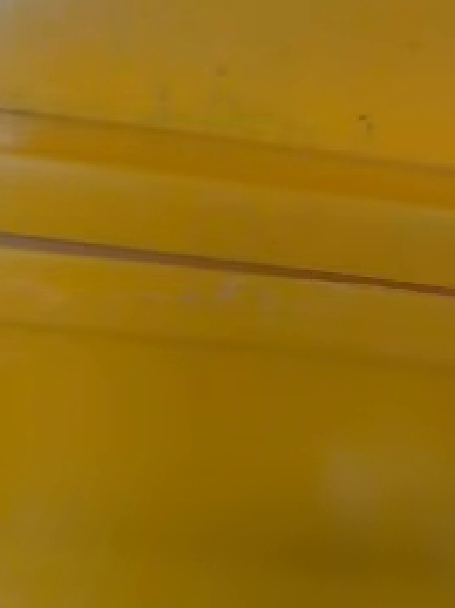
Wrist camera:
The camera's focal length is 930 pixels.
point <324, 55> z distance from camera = 10 inches.
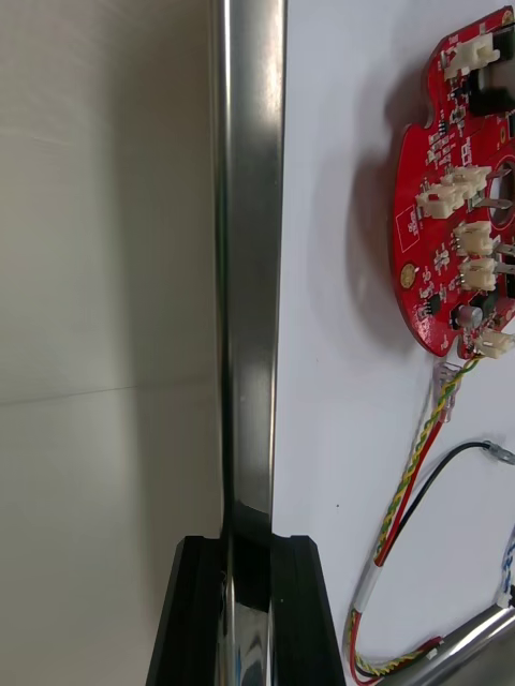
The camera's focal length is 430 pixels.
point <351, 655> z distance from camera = 9 inches.
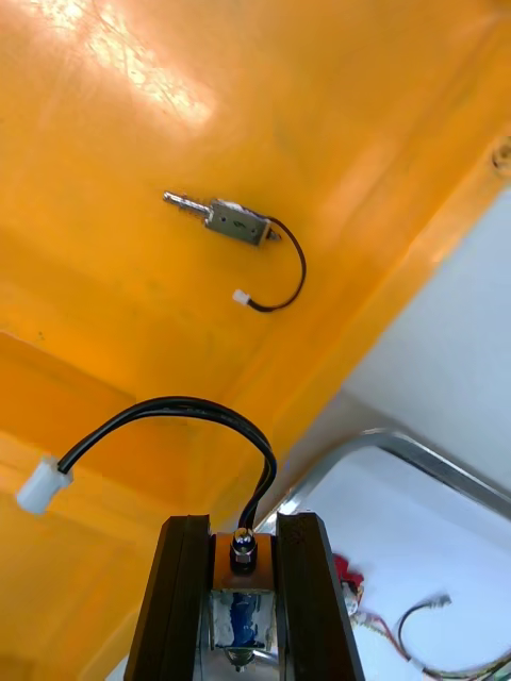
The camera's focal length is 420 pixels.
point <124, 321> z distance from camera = 9 inches.
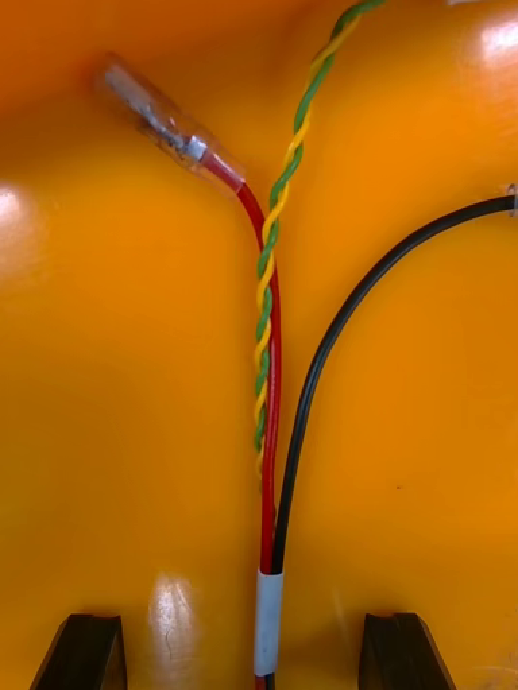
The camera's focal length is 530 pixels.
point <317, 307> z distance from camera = 3 inches.
